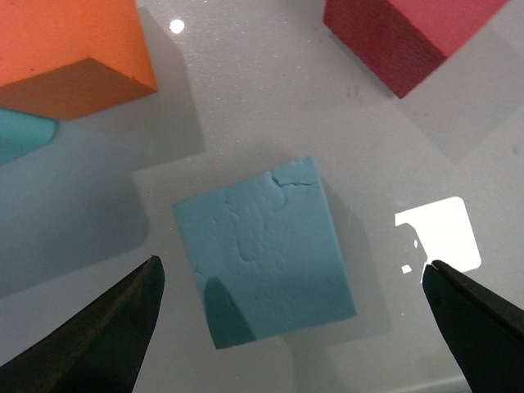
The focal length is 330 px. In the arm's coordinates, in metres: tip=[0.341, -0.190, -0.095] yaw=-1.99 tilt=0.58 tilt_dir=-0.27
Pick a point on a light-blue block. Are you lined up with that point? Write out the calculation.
Light-blue block: pixel (263, 245)
Where the gripper would land: (289, 261)
Offset right in the picture ≈ -0.009 m
Offset up in the picture ≈ 0.006 m
Picture right, in the arm's axes = (cos(yaw), sin(yaw)) = (cos(-1.99), sin(-1.99)) = (-0.407, -0.913)
Picture up, in the arm's axes = (-sin(yaw), cos(yaw)) = (0.913, -0.407)
Move = offset right × picture right + offset up × picture up = -0.009 × (-0.407, -0.913) + 0.006 × (0.913, -0.407) = (0.009, 0.006) m
New position = tip + move = (0.341, -0.190) + (0.009, 0.006) = (0.350, -0.184) m
Length of the move = √(0.009² + 0.006²) = 0.011 m
Lined up (within 0.02 m)? 0.011 < 0.02, so yes
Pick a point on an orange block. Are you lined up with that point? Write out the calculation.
Orange block: pixel (65, 41)
Where the gripper would land: (289, 261)
Offset right in the picture ≈ -0.092 m
Offset up in the picture ≈ 0.085 m
Picture right, in the arm's axes = (cos(yaw), sin(yaw)) = (cos(-1.99), sin(-1.99)) = (-0.407, -0.913)
Picture up, in the arm's axes = (-sin(yaw), cos(yaw)) = (0.913, -0.407)
Move = offset right × picture right + offset up × picture up = -0.092 × (-0.407, -0.913) + 0.085 × (0.913, -0.407) = (0.115, 0.049) m
New position = tip + move = (0.341, -0.190) + (0.115, 0.049) = (0.456, -0.141) m
Length of the move = √(0.115² + 0.049²) = 0.125 m
Lined up (within 0.02 m)? 0.125 ≥ 0.02, so no
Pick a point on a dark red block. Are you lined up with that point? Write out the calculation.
Dark red block: pixel (409, 32)
Where the gripper would land: (289, 261)
Offset right in the picture ≈ 0.043 m
Offset up in the picture ≈ 0.085 m
Picture right, in the arm's axes = (cos(yaw), sin(yaw)) = (cos(-1.99), sin(-1.99)) = (-0.407, -0.913)
Picture up, in the arm's axes = (-sin(yaw), cos(yaw)) = (0.913, -0.407)
Move = offset right × picture right + offset up × picture up = 0.043 × (-0.407, -0.913) + 0.085 × (0.913, -0.407) = (0.060, -0.074) m
New position = tip + move = (0.341, -0.190) + (0.060, -0.074) = (0.401, -0.264) m
Length of the move = √(0.060² + (-0.074)²) = 0.095 m
Lined up (within 0.02 m)? 0.095 ≥ 0.02, so no
